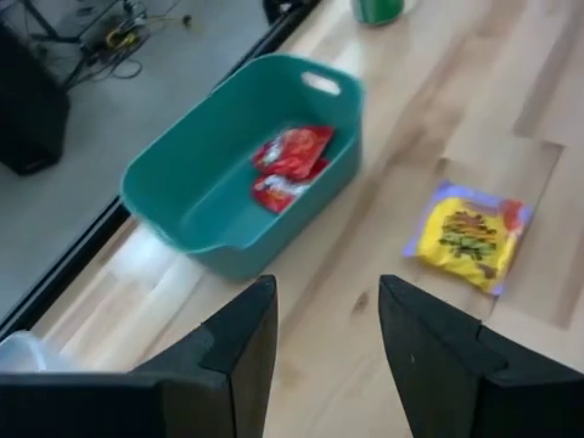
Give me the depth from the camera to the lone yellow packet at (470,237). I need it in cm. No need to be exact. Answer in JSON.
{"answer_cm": 29}
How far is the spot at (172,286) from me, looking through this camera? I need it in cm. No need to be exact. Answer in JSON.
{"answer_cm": 37}
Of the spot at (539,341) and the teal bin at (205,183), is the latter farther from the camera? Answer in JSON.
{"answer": true}
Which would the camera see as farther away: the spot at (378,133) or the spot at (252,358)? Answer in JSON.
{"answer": "spot at (378,133)"}
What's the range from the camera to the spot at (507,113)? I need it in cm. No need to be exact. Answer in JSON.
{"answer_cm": 36}
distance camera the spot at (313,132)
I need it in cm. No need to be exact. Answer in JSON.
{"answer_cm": 39}
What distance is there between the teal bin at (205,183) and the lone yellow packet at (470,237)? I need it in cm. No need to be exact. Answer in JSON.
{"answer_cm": 26}
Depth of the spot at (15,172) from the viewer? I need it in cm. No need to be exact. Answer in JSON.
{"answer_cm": 217}
